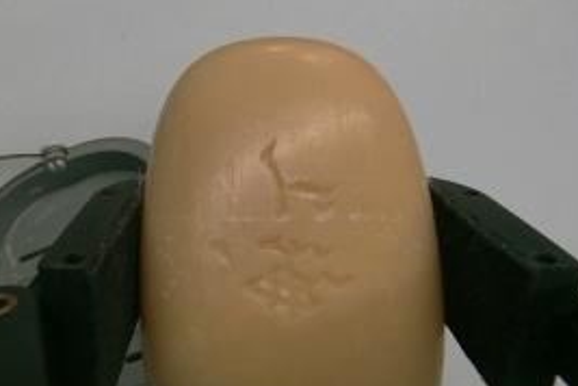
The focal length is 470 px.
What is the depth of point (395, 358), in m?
0.075
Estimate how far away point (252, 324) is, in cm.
7.4
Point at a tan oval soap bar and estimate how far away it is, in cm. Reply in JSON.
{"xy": [293, 319], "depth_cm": 7.4}
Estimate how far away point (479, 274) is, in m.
0.077
